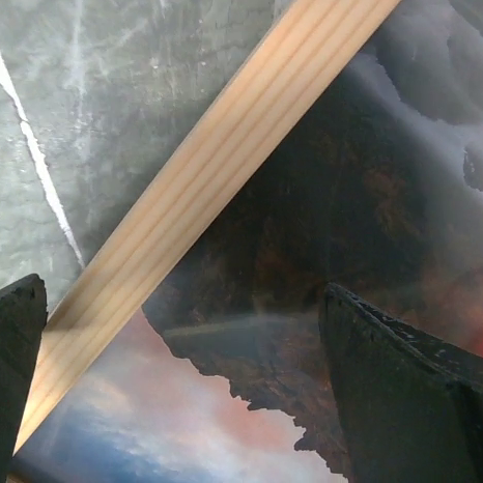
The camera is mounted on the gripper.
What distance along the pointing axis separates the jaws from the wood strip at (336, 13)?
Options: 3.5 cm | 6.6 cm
3.5 cm
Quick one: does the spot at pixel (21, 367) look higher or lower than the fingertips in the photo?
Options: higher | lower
lower
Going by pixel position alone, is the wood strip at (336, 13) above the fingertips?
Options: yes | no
yes
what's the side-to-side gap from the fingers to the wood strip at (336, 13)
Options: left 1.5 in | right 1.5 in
right 1.5 in
